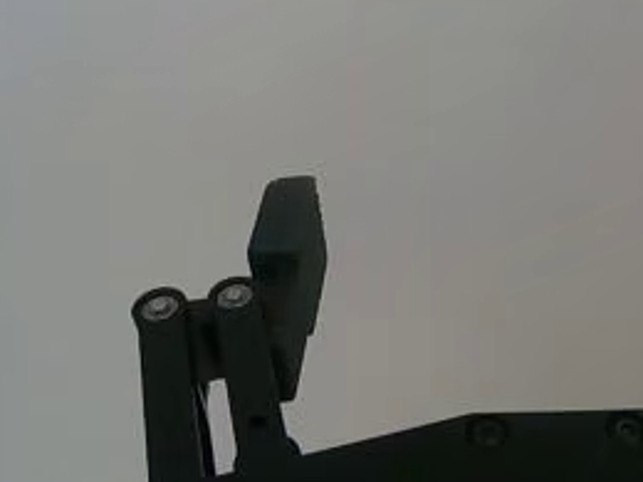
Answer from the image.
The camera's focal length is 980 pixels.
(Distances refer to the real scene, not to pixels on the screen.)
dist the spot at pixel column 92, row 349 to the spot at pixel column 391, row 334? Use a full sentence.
A string stretched from the spot at pixel column 92, row 349 to the spot at pixel column 391, row 334 would measure 0.12 meters.
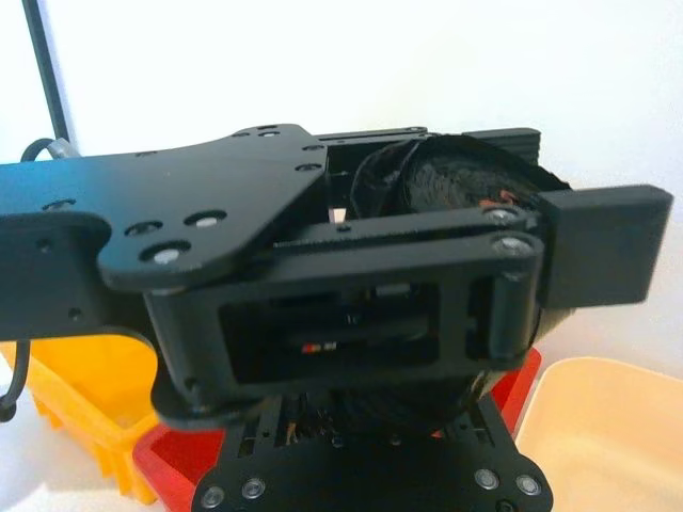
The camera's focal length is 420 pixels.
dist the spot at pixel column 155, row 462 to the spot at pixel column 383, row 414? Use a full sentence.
A string stretched from the spot at pixel column 155, row 462 to the spot at pixel column 383, row 414 would measure 0.18 meters.
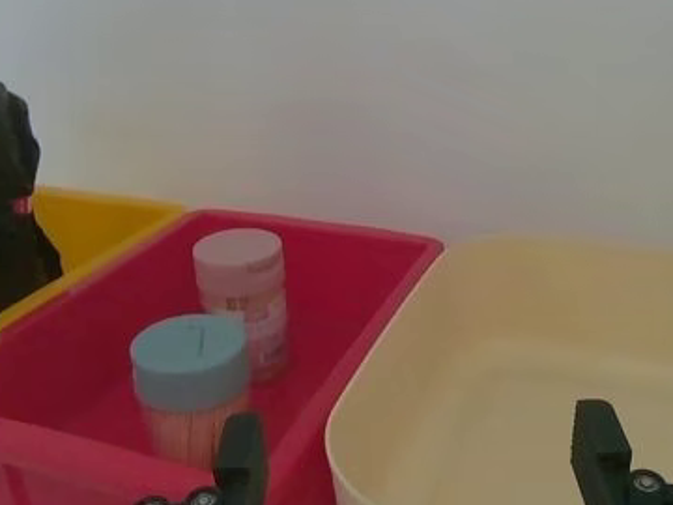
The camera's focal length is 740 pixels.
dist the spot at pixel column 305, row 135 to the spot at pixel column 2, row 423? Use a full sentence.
A string stretched from the spot at pixel column 305, row 135 to the spot at pixel column 2, row 423 would measure 0.30 meters.
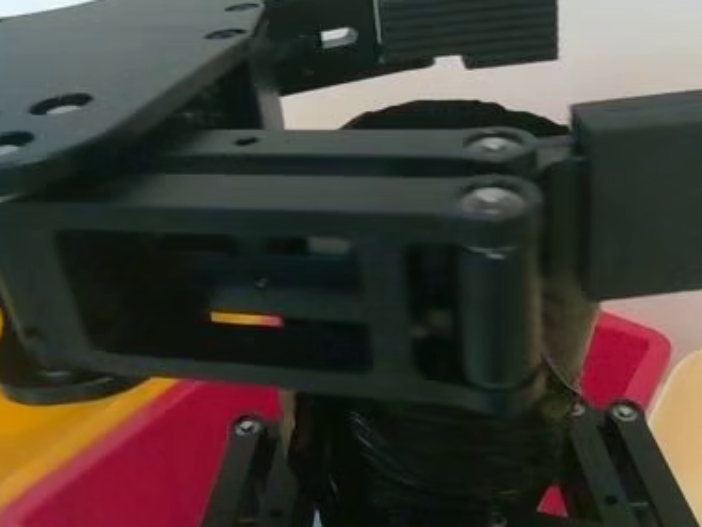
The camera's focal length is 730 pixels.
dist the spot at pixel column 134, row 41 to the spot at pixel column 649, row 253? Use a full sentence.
A string stretched from the spot at pixel column 134, row 41 to the spot at pixel column 649, row 253 would measure 0.07 meters.
